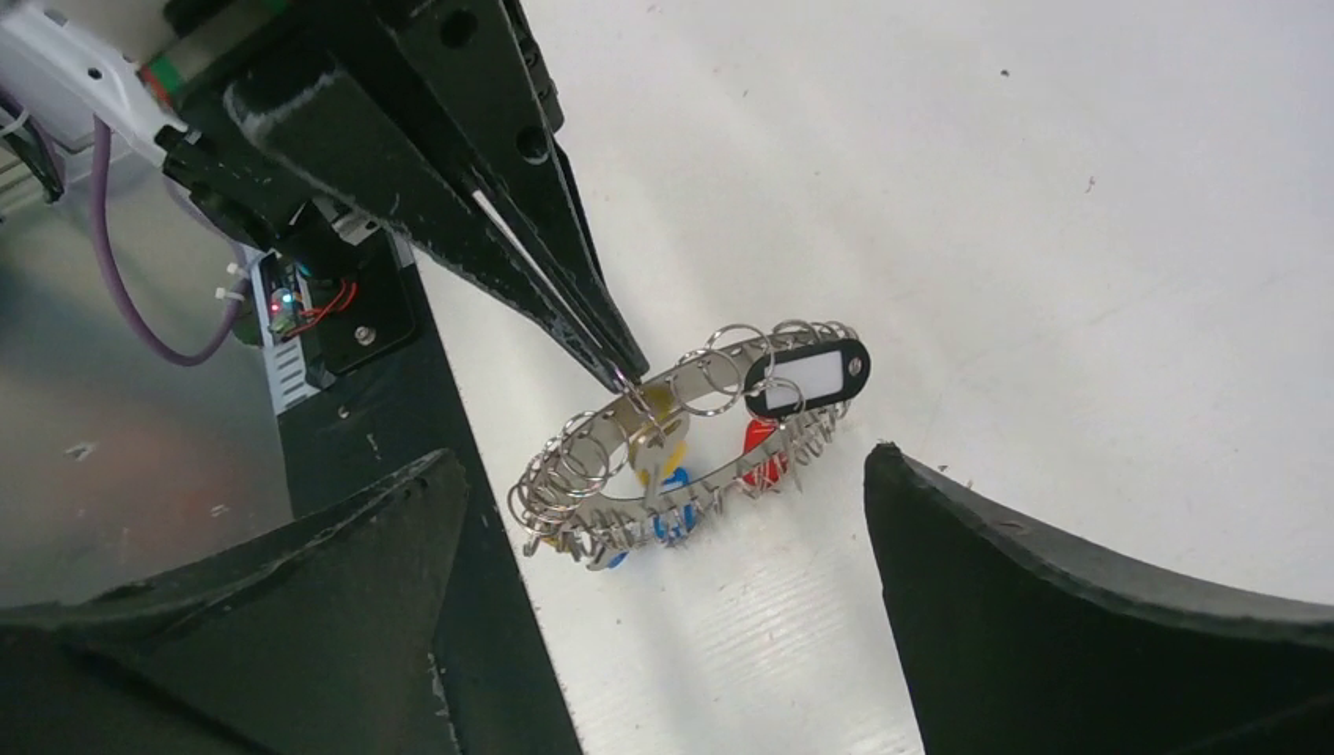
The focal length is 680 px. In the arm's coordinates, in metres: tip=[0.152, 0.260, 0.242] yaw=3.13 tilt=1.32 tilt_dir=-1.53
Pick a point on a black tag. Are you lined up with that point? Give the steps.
Black tag: pixel (826, 368)
Spot straight below the gripper: (759, 599)
Error right in the image: about 0.039 m
Error up in the image: about 0.050 m
Image right, in the arm's axes = (cos(yaw), sin(yaw)) = (cos(3.13), sin(3.13)) = (-1.000, 0.012)
Image up, in the arm's axes = (-sin(yaw), cos(yaw)) = (-0.012, -1.000)
Move = error right * image right + error up * image up = 0.039 * (-1.000, 0.012) + 0.050 * (-0.012, -1.000) = (-0.040, -0.050) m
Target = tip + move = (0.152, 0.260) + (-0.040, -0.050) = (0.112, 0.210) m
Length of the move = sqrt((-0.040)^2 + (-0.050)^2) = 0.064 m
Lined up (within 0.02 m)? 0.064 >= 0.02, so no
